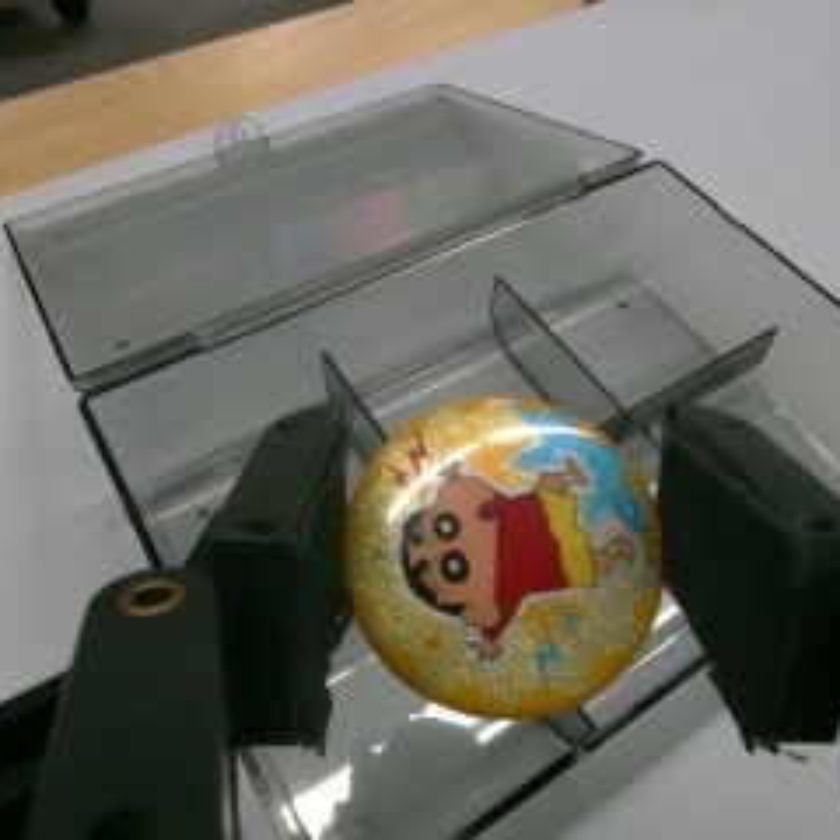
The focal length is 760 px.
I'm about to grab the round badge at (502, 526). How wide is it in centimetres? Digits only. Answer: 3.6
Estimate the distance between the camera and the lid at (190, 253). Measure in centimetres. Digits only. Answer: 26.3
